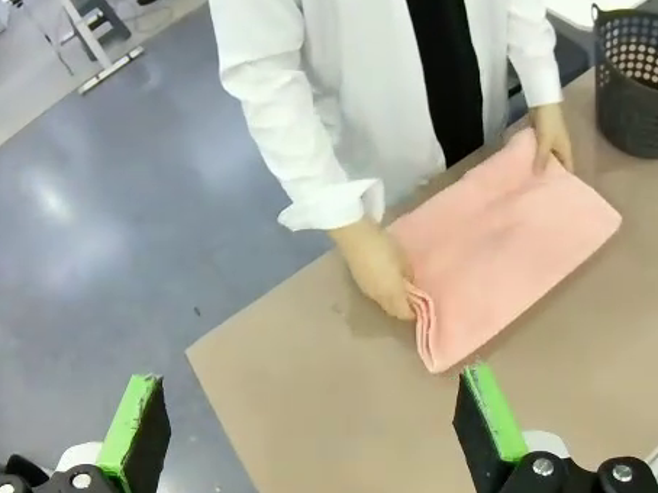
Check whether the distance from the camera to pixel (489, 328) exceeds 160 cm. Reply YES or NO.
NO.
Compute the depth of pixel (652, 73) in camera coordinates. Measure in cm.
89.0 cm.
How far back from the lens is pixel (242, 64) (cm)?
67.6 cm.
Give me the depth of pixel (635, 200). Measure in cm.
82.1 cm.
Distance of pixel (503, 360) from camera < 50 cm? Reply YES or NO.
NO.
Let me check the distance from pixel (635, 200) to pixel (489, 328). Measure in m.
0.369 m.
